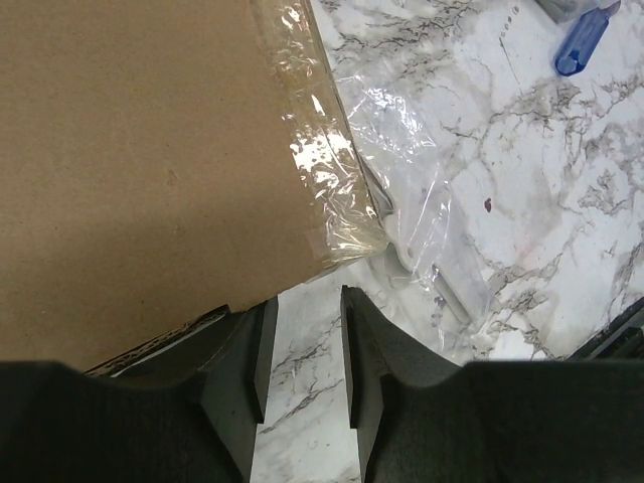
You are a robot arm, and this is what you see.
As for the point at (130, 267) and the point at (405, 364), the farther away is the point at (130, 267).
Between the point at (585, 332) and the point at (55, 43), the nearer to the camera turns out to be the point at (55, 43).
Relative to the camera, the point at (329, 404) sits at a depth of twenty centimetres.
